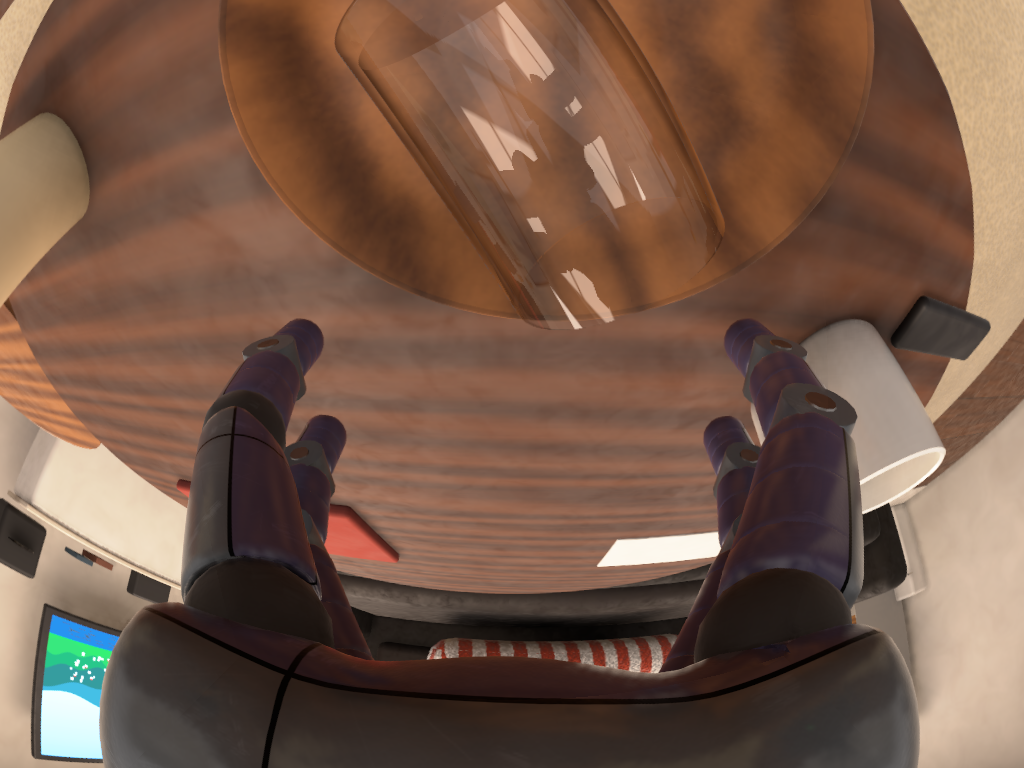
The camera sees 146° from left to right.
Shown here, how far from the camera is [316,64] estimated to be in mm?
86

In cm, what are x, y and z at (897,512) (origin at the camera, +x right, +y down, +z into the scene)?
(306.6, 102.2, 202.8)

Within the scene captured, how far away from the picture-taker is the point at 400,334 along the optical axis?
20.6 centimetres

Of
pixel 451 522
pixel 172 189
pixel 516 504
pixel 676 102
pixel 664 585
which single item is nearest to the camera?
pixel 676 102

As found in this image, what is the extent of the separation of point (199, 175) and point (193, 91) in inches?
1.60

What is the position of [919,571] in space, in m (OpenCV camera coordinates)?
(3.138, 1.444, 1.692)

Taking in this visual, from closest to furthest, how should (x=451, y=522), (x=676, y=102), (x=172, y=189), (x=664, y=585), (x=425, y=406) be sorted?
(x=676, y=102) → (x=172, y=189) → (x=425, y=406) → (x=451, y=522) → (x=664, y=585)

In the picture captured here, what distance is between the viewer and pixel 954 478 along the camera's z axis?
5.132 ft

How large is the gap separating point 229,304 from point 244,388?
142 mm

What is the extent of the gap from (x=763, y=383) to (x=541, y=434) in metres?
0.19

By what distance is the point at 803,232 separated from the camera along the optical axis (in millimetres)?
142

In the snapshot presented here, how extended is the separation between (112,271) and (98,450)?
2.34 metres

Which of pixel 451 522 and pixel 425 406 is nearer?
pixel 425 406

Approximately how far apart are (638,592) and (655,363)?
0.99 meters

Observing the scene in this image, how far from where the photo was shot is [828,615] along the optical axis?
32 millimetres

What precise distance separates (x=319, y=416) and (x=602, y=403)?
0.17 metres

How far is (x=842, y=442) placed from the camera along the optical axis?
61mm

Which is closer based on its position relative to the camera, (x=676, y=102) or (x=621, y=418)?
(x=676, y=102)

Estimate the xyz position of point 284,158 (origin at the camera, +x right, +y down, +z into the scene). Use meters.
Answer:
(-0.068, -0.068, 0.094)

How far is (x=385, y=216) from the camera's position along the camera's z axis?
4.89 inches

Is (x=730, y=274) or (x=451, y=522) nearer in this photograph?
(x=730, y=274)

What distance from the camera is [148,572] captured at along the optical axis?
154.7 centimetres

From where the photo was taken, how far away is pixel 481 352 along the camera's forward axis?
21.6 cm
